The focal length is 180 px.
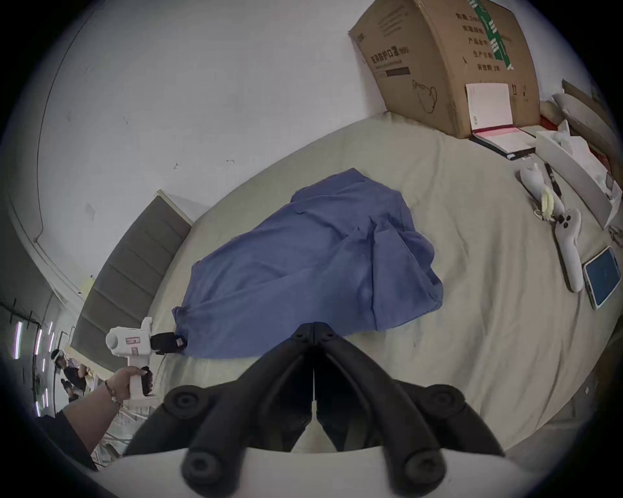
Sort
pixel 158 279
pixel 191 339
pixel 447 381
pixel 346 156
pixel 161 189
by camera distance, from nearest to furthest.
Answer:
1. pixel 447 381
2. pixel 191 339
3. pixel 346 156
4. pixel 158 279
5. pixel 161 189

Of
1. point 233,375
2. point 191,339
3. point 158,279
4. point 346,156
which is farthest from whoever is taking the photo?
point 158,279

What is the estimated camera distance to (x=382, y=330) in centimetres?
19.2

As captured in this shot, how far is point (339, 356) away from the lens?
0.073 m

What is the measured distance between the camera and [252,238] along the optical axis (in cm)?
47.0

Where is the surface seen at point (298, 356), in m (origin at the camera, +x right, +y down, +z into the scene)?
(-0.006, 0.049, 0.076)

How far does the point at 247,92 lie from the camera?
0.678 metres

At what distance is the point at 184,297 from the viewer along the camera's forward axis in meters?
0.505

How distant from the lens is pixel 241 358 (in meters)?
0.262

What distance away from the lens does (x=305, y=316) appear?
0.252 meters

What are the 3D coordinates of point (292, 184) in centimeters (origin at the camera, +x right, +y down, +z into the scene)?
(-6.4, -21.8, 59.8)

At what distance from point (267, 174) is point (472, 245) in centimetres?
89.0

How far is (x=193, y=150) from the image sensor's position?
86.3cm

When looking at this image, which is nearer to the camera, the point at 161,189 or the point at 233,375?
the point at 233,375

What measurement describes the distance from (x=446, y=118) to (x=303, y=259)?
0.575 meters

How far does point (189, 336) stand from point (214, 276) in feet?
0.593

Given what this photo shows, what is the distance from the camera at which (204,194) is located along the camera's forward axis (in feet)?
3.575

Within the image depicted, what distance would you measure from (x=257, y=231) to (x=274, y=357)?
428 mm

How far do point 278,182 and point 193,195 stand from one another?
805 millimetres

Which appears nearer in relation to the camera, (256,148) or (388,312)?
(388,312)

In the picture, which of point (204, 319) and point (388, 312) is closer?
point (388, 312)

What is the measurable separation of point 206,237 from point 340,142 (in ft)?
2.354

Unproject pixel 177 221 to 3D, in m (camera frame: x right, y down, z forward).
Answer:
(-0.956, -0.197, 1.078)
